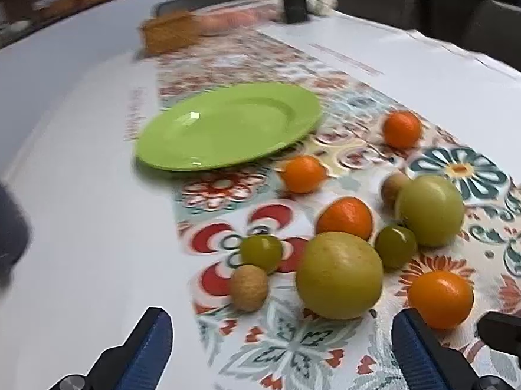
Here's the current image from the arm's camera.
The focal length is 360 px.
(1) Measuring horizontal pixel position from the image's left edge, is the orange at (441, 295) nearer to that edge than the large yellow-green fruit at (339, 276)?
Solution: no
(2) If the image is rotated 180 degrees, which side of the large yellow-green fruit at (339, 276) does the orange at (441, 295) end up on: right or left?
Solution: left
